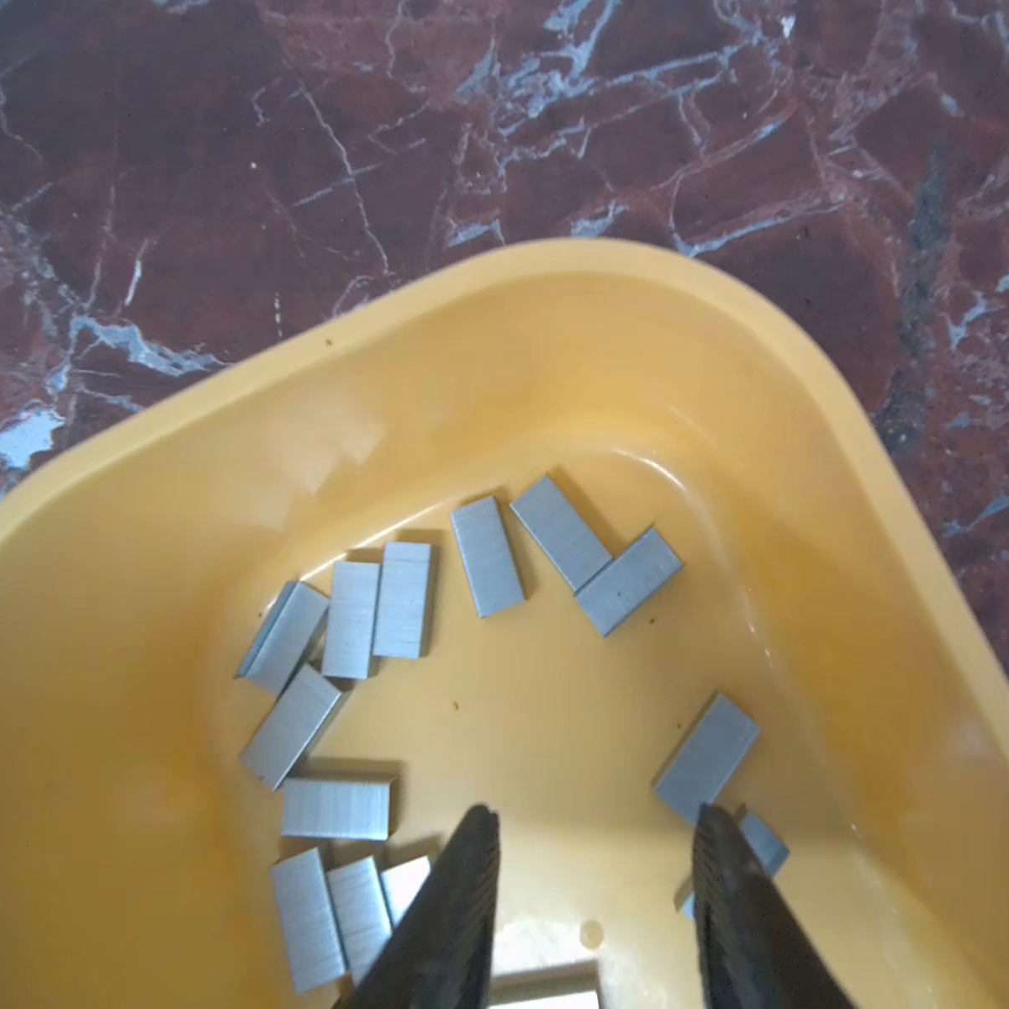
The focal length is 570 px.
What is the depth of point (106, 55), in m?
0.18
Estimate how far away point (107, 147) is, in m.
0.18
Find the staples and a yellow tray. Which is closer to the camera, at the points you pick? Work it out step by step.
Staples: pixel (336, 808), depth: about 13.8 cm
Yellow tray: pixel (65, 567), depth: about 10.1 cm
Depths: 10.1 < 13.8
Answer: yellow tray
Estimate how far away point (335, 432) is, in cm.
11.2
